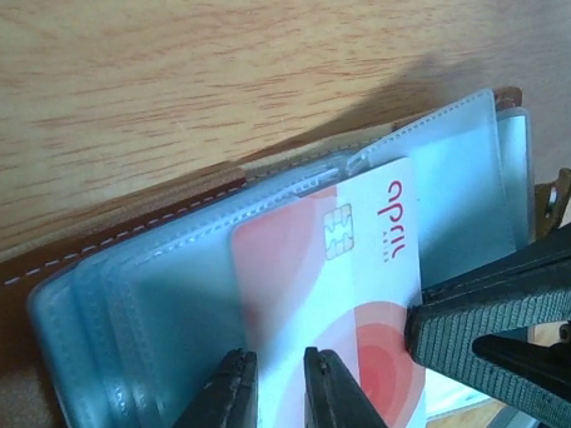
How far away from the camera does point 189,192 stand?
9.2 cm

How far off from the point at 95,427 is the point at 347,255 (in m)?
0.060

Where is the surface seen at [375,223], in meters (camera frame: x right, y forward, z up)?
(0.021, 0.115, -0.002)

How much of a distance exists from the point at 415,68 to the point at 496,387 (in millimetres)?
88

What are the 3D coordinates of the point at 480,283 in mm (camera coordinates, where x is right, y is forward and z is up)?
(52, 131, -18)

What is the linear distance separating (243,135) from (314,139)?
21 millimetres

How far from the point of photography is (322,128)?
0.114 metres

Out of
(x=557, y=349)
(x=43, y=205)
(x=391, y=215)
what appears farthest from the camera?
(x=557, y=349)

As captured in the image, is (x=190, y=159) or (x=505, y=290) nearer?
(x=190, y=159)

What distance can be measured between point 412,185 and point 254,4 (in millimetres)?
57

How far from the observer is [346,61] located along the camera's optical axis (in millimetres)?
115

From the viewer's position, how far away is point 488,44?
0.533ft

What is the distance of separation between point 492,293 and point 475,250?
2.0 cm

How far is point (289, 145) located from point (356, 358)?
0.177 feet

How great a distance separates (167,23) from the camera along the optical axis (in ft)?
0.267

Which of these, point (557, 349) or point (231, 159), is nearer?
point (231, 159)

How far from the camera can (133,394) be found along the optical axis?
81 millimetres

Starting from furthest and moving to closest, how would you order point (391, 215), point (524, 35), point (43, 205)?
point (524, 35), point (391, 215), point (43, 205)

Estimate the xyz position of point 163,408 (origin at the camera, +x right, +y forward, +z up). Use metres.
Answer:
(-0.021, 0.085, -0.034)

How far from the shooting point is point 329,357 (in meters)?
0.089

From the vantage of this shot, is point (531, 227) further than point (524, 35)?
No

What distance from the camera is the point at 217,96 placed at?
0.301 ft

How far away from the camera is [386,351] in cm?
12.7
